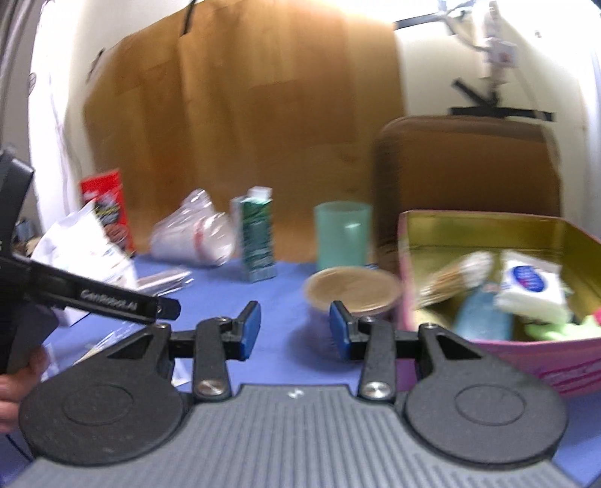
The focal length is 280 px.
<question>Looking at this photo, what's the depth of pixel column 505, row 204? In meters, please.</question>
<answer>0.367 m.</answer>
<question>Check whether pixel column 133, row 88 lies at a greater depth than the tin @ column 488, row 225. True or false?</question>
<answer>True.</answer>
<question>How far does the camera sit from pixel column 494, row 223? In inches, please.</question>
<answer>14.2 in.</answer>
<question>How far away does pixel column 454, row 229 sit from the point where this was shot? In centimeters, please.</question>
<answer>39.0 cm.</answer>
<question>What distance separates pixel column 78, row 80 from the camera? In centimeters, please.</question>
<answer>56.9 cm.</answer>
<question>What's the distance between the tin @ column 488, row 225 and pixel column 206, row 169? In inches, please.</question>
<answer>21.1 in.</answer>
